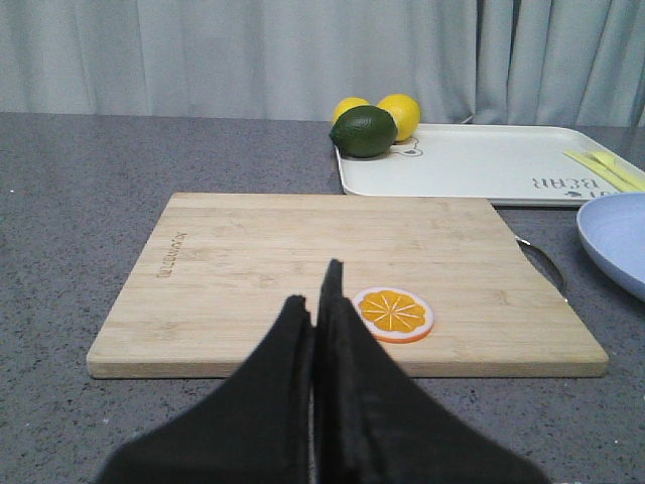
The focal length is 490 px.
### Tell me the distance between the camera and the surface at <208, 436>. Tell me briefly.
Close to 6.2 cm.

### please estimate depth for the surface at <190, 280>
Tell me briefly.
Around 37.7 cm.

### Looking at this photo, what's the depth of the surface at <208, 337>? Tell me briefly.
It's about 32.3 cm away.

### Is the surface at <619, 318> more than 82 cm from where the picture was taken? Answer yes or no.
no

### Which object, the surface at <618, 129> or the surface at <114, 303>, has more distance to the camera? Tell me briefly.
Looks like the surface at <618, 129>.

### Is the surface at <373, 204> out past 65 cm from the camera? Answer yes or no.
no

